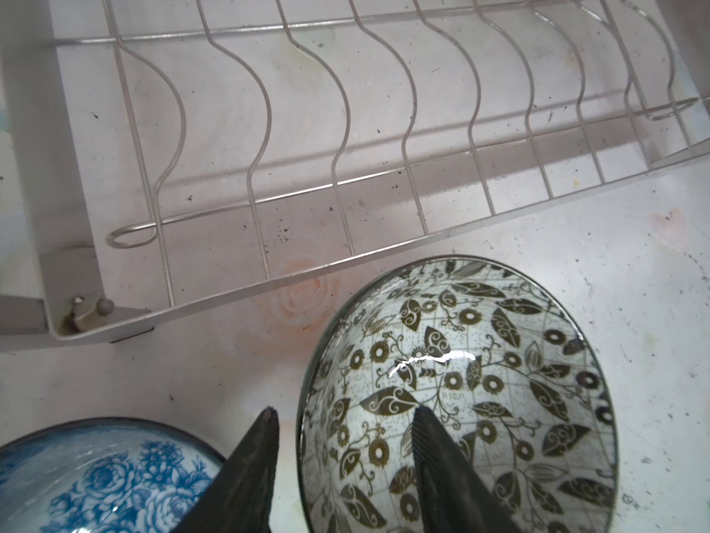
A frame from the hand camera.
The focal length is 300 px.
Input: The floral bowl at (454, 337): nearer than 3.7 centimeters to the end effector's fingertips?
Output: Nope.
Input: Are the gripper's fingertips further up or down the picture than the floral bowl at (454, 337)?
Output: Down.
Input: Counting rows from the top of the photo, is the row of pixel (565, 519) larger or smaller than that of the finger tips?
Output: Larger.
